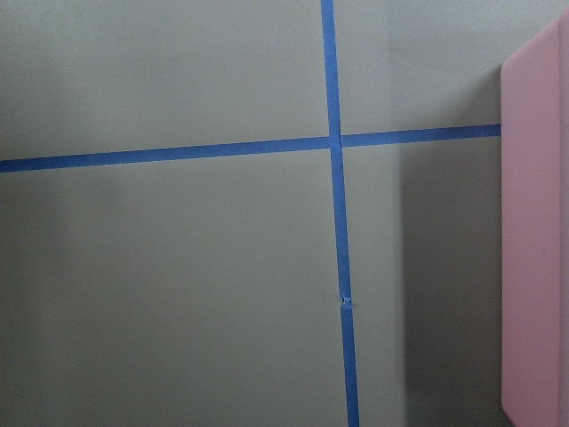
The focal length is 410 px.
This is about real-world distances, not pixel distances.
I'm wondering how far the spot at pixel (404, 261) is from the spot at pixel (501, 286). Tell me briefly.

That's roughly 8.4 cm.

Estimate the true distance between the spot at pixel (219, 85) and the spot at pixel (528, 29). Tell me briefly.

Estimated: 25.6 cm.

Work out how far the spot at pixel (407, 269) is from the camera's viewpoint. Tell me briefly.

About 34.9 cm from the camera.

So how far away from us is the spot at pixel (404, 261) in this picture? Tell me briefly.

Its depth is about 34.9 cm.

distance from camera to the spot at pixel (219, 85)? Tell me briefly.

34.1 cm, roughly.

